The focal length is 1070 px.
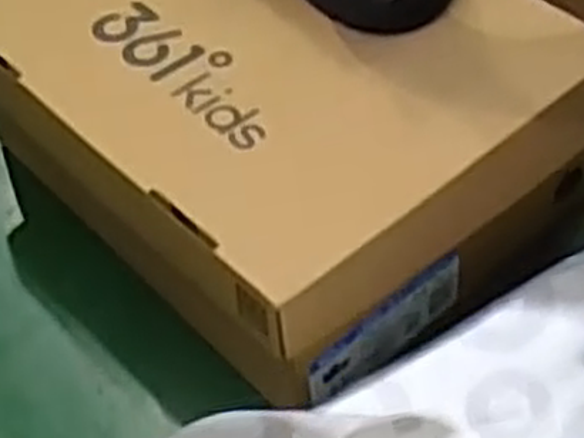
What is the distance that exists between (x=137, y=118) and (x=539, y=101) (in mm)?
190

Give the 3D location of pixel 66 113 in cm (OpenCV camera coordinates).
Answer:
(-10.9, -5.1, 51.5)

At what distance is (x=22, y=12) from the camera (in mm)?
560

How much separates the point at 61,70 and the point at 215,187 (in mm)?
111

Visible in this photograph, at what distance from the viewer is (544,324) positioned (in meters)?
0.455

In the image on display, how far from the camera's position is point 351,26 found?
544 mm

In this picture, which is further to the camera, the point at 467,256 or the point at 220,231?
the point at 467,256

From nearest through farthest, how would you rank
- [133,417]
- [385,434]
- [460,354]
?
[385,434] < [460,354] < [133,417]

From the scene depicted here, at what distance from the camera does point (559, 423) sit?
0.424 metres

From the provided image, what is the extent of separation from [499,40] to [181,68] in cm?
15.8

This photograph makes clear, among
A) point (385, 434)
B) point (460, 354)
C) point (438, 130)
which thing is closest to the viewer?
point (385, 434)

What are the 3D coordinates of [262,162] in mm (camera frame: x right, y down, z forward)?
(-14, -26, 496)

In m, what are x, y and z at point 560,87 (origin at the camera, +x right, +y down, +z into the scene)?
(0.126, -0.062, 0.501)

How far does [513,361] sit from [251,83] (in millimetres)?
188

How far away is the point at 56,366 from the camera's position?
1.850 ft

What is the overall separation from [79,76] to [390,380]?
0.726ft

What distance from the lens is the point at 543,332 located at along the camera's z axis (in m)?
0.454

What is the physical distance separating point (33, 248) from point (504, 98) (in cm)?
27.8

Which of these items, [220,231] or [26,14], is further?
[26,14]

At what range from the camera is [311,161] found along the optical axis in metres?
0.494

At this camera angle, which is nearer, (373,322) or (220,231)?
(220,231)

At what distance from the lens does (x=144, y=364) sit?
1.865 ft

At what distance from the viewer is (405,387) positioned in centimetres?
43.9
